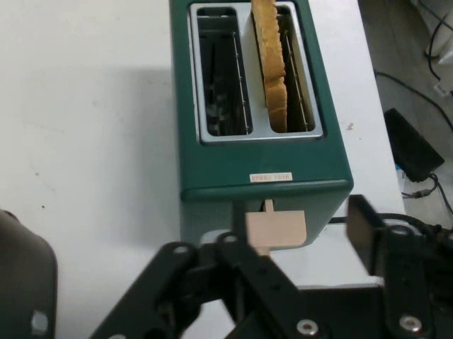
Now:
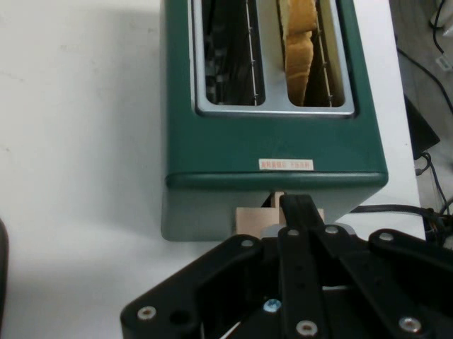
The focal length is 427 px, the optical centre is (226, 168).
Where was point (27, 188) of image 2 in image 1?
[70, 220]
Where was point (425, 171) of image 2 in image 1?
[433, 191]
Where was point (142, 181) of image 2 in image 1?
[164, 208]
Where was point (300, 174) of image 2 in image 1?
[282, 184]
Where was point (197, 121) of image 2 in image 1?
[202, 149]
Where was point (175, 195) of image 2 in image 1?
[188, 206]
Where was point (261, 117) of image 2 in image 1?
[250, 143]
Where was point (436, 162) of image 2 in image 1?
[443, 181]
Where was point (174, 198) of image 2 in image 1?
[188, 209]
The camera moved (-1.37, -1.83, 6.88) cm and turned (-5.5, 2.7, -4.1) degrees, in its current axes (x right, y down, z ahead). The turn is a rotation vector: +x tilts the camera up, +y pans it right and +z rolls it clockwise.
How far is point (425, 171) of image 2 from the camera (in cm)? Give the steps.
Match in image 1: (433, 191)
Lens distortion: small
With the camera's turn undone = (433, 191) rotated by (5.5, -2.7, 4.1) degrees = (408, 164)
Shift in x = 408 - 425 = -17 px
Pixels from centre = 408 - 226 = 182 px
Depth = (focal length · move right - pixels from centre · move ahead) / shift = (427 · (-1.37) - 182 · 6.88) / (-17) = (-584.99 - 1252.16) / (-17) = -1837.15 / (-17) = 108.1 cm
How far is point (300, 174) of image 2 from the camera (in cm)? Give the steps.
Match in image 1: (282, 184)
Lens distortion: small
With the camera's turn undone = (282, 184) rotated by (5.5, -2.7, 4.1) degrees = (262, 146)
Shift in x = 262 - 300 = -38 px
Pixels from centre = 262 - 226 = 36 px
Depth = (focal length · move right - pixels from centre · move ahead) / shift = (427 · (-1.37) - 36 · 6.88) / (-38) = (-584.99 - 247.68) / (-38) = -832.67 / (-38) = 21.9 cm
